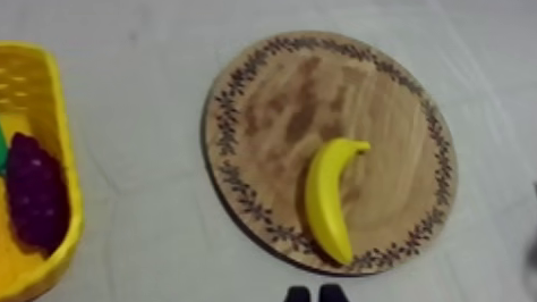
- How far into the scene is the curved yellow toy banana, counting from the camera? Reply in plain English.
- 19.0 inches or so.
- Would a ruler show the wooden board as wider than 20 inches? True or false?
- false
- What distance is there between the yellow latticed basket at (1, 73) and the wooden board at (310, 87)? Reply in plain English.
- Around 14.3 inches.
